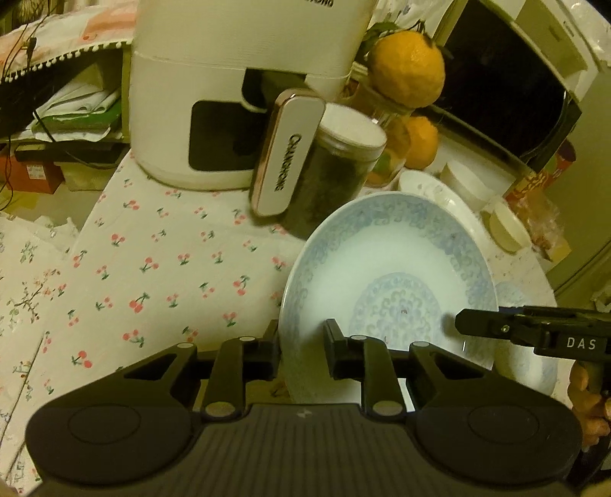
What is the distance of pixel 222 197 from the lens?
10.92 inches

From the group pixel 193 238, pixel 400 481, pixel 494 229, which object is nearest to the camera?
pixel 400 481

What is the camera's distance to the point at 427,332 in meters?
0.18

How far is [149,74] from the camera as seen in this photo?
0.17 m

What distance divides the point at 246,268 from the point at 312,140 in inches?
4.62

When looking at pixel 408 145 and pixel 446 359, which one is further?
pixel 408 145

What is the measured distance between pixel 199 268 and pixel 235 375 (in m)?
0.16

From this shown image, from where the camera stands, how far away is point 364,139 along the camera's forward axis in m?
0.20

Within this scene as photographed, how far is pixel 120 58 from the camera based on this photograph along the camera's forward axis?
1.302 ft

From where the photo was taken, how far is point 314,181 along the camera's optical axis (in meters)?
0.23

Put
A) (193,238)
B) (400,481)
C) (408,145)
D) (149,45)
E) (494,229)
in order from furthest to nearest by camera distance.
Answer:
1. (494,229)
2. (408,145)
3. (193,238)
4. (149,45)
5. (400,481)

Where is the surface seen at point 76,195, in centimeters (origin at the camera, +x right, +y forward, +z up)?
(-60.3, 56.5, 16.7)

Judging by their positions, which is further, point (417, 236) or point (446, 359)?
point (417, 236)

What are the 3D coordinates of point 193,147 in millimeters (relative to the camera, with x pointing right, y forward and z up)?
(-96, 223, 98)

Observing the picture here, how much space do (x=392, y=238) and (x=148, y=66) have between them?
0.23 meters

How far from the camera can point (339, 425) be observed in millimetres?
54

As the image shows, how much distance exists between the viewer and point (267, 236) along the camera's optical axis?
0.27 metres

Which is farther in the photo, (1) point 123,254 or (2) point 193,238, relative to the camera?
(2) point 193,238

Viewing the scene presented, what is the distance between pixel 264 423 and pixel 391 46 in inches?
13.48

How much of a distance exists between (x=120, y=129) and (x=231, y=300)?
1.630 ft

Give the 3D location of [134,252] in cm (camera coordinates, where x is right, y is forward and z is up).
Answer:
(-14.1, 21.0, 0.5)

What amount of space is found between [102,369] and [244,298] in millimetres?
125

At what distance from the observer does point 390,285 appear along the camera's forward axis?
0.580ft
